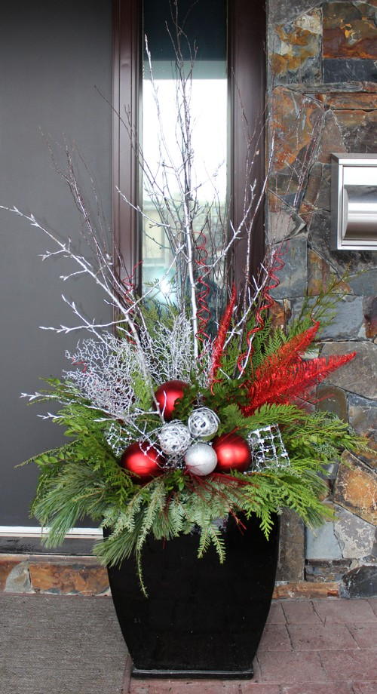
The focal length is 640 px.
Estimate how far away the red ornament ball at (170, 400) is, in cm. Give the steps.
Endpoints: (184, 382), (164, 419)
Actual size ≈ 12.9 cm
Size in the image = √((184 − 164)² + (419 − 382)²) = 42 px
Depth = focal length × actual size / size in the image = 640 × 12.9 / 42 = 196.6 cm
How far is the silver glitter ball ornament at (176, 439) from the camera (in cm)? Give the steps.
Endpoints: (173, 421), (173, 457)
Actual size ≈ 10.5 cm
Size in the image = 457 − 421 = 36 px
Depth = focal length × actual size / size in the image = 640 × 10.5 / 36 = 186.7 cm
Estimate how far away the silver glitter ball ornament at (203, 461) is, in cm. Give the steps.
Endpoints: (200, 442), (200, 476)
Actual size ≈ 9.9 cm
Size in the image = 476 − 442 = 34 px
Depth = focal length × actual size / size in the image = 640 × 9.9 / 34 = 186.4 cm
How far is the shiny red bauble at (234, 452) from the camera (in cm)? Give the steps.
Endpoints: (213, 448), (250, 448)
Actual size ≈ 10.9 cm
Size in the image = 250 − 213 = 37 px
Depth = focal length × actual size / size in the image = 640 × 10.9 / 37 = 188.5 cm
